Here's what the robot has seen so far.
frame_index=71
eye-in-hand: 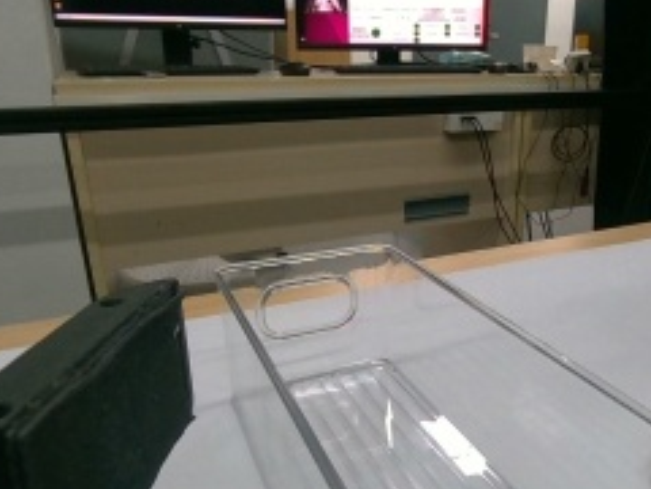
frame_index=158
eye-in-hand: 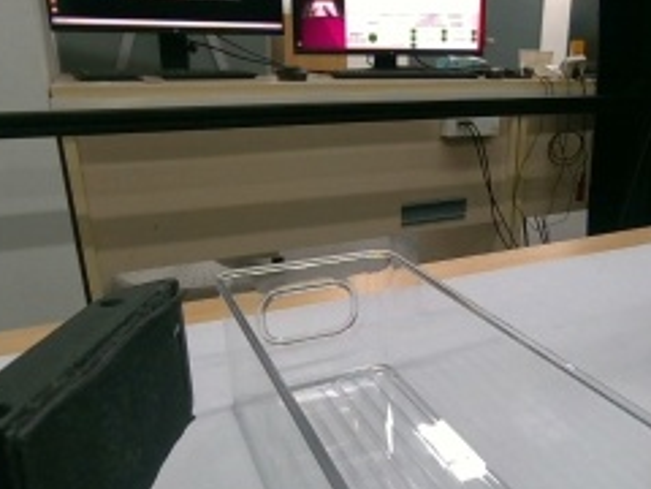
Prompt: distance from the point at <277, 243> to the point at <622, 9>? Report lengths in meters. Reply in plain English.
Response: Roughly 1.04 m.

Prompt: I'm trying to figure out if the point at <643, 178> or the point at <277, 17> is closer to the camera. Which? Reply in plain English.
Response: The point at <643, 178> sits closer.

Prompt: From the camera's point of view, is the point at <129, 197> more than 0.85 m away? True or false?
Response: true

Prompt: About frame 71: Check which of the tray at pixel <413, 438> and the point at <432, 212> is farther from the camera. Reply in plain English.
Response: the point at <432, 212>

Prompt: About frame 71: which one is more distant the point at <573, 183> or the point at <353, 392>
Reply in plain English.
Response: My answer is the point at <573, 183>.

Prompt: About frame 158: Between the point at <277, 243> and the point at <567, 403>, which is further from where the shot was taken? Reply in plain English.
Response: Farther: the point at <277, 243>

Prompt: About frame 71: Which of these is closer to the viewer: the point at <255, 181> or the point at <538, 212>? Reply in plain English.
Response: It looks like the point at <255, 181> is nearer.

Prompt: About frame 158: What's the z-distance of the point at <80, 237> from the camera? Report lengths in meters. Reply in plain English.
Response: The depth is 1.42 m.

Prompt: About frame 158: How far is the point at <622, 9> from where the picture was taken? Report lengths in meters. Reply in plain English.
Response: Roughly 1.35 m from the viewpoint.

